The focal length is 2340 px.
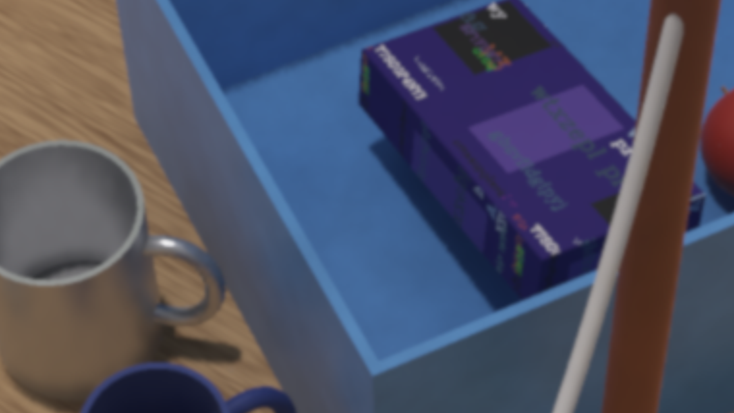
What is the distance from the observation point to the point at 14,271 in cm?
117.8

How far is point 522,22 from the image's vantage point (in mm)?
1205

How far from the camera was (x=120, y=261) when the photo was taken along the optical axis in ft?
3.56

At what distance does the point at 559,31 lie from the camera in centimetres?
128.6

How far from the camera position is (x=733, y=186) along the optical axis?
3.894 feet

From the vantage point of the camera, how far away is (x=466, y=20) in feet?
3.95

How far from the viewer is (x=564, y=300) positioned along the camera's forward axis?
3.240ft

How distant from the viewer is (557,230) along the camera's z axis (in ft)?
3.61

